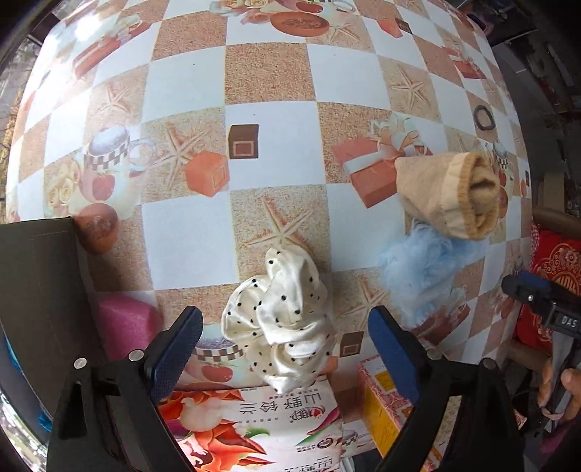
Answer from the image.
Q: The surface at (279, 164) is less than 9.7 centimetres from camera, true? True or false?
A: False.
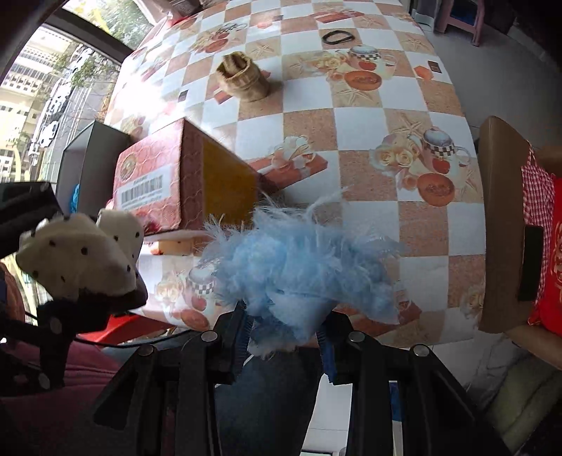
Q: The surface at (374, 259) is less than 20 centimetres from camera, true? True or false?
A: True.
